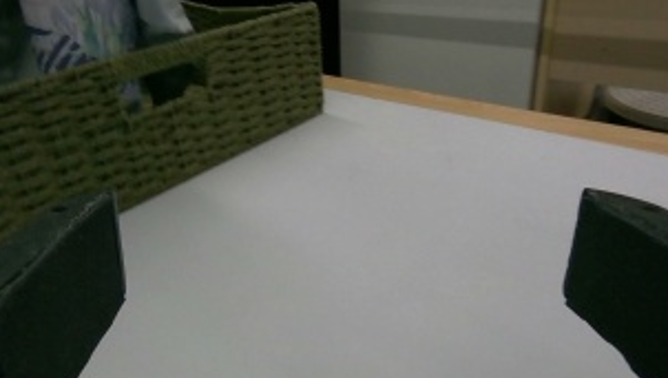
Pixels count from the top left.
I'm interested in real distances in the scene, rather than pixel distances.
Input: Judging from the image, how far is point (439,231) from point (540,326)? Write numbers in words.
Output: Nine centimetres
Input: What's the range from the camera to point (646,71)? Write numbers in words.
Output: One hundred thirty-four centimetres
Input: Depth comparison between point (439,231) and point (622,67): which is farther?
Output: Point (622,67)
